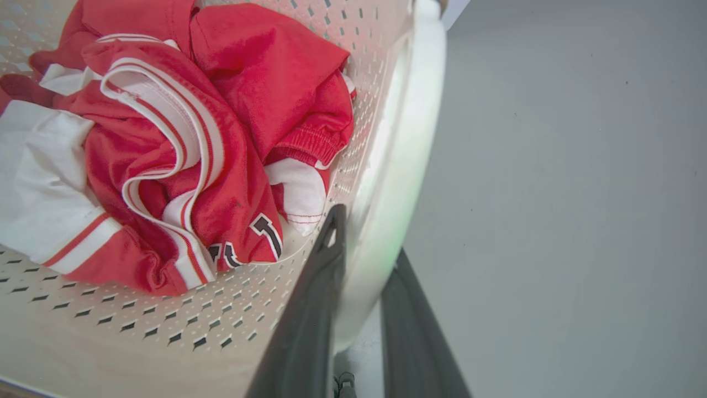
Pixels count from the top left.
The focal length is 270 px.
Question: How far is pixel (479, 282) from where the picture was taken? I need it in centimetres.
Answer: 42.0 centimetres

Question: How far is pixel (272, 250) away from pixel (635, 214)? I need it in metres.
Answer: 0.579 metres

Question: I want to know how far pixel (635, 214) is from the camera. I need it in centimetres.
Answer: 43.3 centimetres

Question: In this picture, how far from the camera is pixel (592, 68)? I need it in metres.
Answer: 0.442 metres

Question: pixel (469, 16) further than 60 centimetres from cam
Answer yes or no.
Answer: No

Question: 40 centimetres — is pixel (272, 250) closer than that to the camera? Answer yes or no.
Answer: Yes

